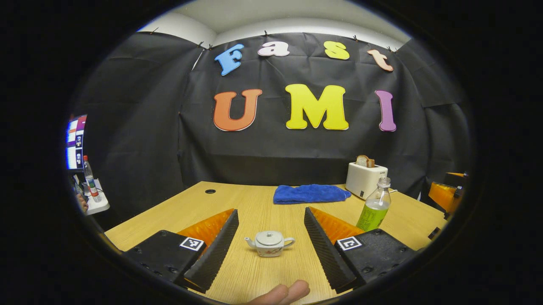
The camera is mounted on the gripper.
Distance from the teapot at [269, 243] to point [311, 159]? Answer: 548 mm
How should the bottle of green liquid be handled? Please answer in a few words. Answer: Grip gently and keep upright.
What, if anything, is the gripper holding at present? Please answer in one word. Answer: Nothing
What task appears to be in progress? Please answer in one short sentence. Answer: The gripper appears to be approaching a small teapot, possibly to pick it up.
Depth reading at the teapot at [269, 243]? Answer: 203 mm
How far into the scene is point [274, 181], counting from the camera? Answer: 723 mm
